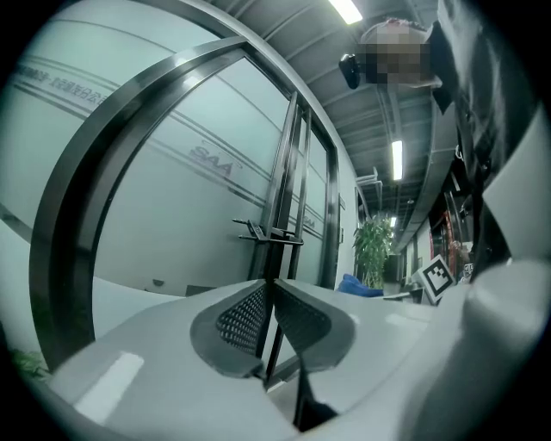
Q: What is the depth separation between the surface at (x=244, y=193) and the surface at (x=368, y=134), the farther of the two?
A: about 1.054 m
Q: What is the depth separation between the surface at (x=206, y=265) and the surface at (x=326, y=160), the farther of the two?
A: about 0.877 m
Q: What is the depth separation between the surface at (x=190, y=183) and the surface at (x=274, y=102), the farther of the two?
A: about 0.343 m
